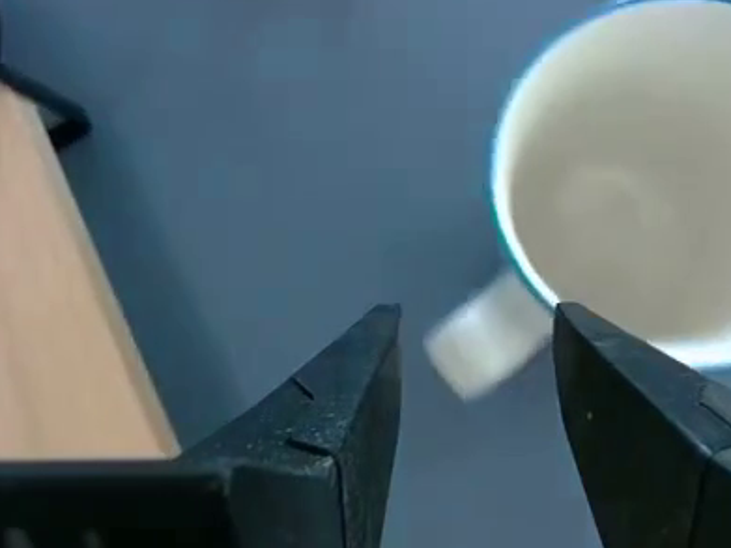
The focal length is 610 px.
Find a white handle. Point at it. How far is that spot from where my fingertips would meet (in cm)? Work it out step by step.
Where the fingertips would meet: pixel (497, 341), depth ≈ 10.9 cm
White handle: pixel (488, 335), depth ≈ 16.5 cm
Ahead = object depth - fingertip depth = 16.5 - 10.9 = 5.6 cm
Right of the fingertips ≈ 0.3 cm
Down from the fingertips ≈ 0.8 cm
Total distance = √(ahead² + right² + down²) = √(5.6² + 0.3² + 0.8²) = 5.7 cm
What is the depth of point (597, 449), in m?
0.087
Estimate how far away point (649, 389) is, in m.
0.073
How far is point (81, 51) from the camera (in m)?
0.283
